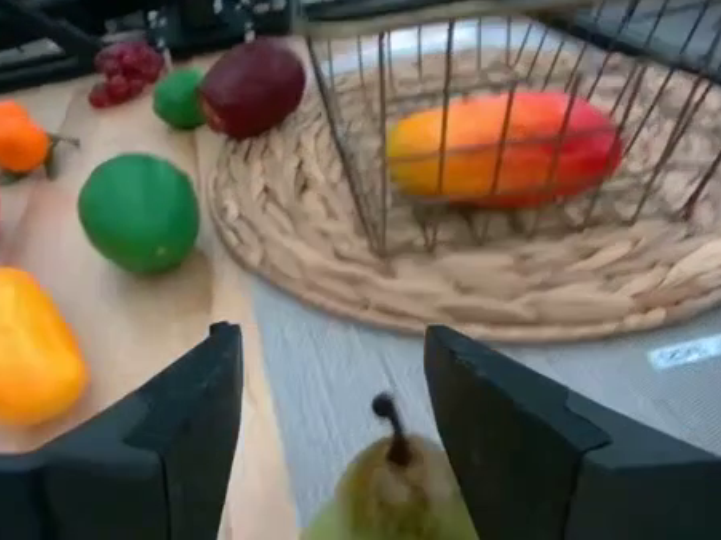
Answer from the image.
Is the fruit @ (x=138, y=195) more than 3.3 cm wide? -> Yes.
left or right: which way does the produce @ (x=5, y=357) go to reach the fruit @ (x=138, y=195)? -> Right.
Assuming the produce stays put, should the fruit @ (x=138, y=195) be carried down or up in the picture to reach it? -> Down.
